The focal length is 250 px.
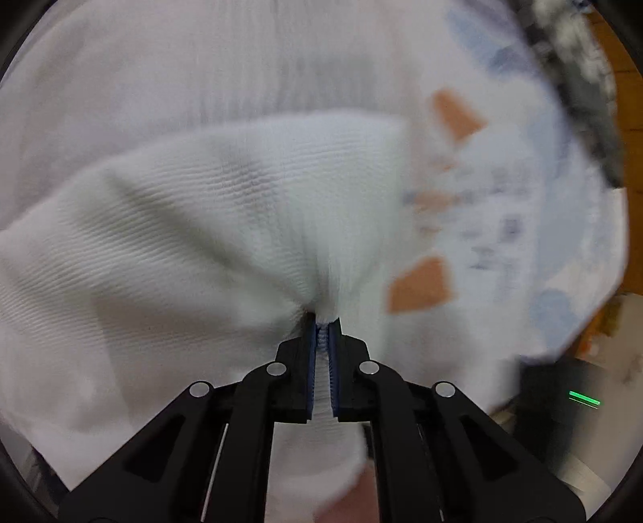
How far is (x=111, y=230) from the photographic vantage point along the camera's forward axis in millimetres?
75

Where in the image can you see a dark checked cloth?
[579,93]

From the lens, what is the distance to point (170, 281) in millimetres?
86

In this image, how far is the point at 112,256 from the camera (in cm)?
7.6

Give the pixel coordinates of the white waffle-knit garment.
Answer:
(225, 225)

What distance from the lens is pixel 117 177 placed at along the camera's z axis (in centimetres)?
7.1

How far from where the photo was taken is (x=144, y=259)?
8.1 cm

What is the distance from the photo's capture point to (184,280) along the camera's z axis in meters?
0.088

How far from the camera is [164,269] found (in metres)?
0.084
